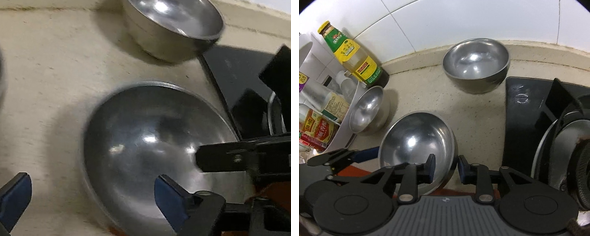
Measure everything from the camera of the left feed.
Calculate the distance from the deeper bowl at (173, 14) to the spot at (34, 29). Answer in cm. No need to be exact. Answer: 16 centimeters
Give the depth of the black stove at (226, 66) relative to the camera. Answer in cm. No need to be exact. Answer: 33 centimeters
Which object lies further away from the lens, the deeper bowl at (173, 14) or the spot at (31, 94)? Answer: the deeper bowl at (173, 14)
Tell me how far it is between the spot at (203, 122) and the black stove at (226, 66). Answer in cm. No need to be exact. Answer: 17 centimeters
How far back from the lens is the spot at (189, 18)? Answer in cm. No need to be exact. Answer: 31 centimeters
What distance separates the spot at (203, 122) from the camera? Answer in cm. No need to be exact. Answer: 19 centimeters
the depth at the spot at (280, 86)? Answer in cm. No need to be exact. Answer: 29 centimeters
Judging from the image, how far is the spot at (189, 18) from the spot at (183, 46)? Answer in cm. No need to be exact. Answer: 8 centimeters
